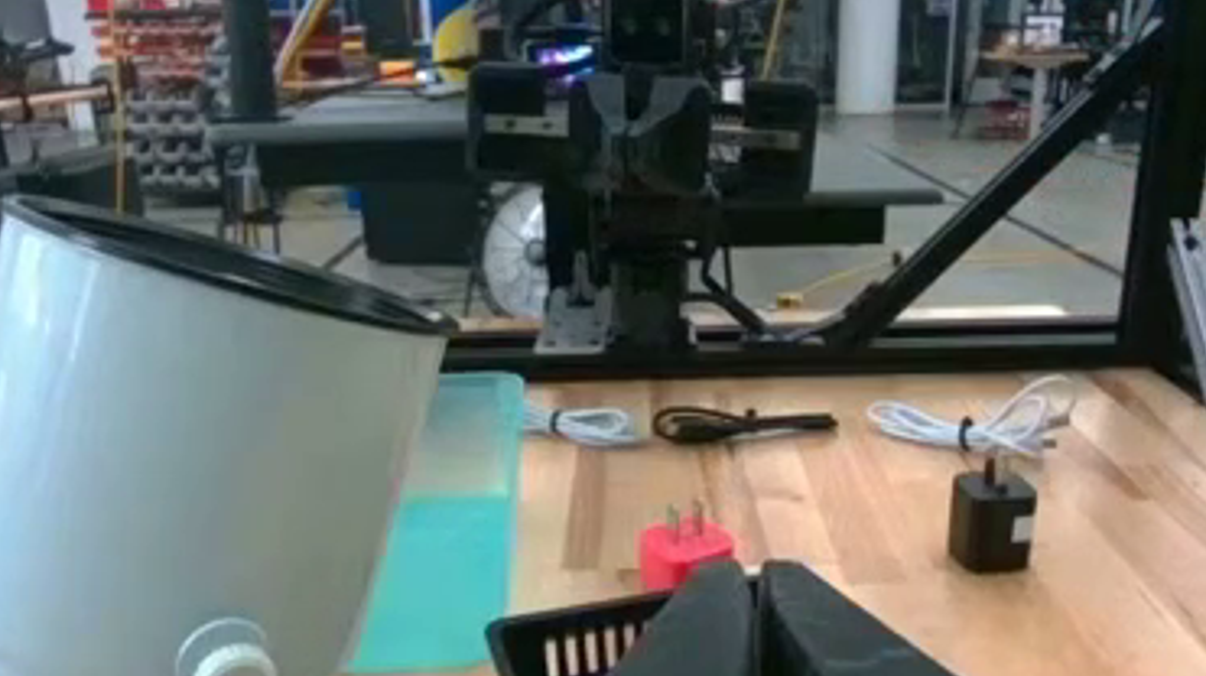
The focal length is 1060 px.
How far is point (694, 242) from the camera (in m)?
0.756
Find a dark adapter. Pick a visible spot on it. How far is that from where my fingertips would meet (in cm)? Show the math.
Where the fingertips would meet: at (754, 603), depth ≈ 11.0 cm
Dark adapter: at (989, 492), depth ≈ 49.4 cm
Forward = object depth − fingertip depth = 49.4 − 11.0 = 38.4 cm
Right of the fingertips ≈ 14.6 cm
Down from the fingertips ≈ 1.5 cm
Straight-line distance = √(forward² + right² + down²) = √(38.4² + 14.6² + 1.5²) = 41.1 cm
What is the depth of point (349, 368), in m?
0.242
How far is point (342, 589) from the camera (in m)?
0.261
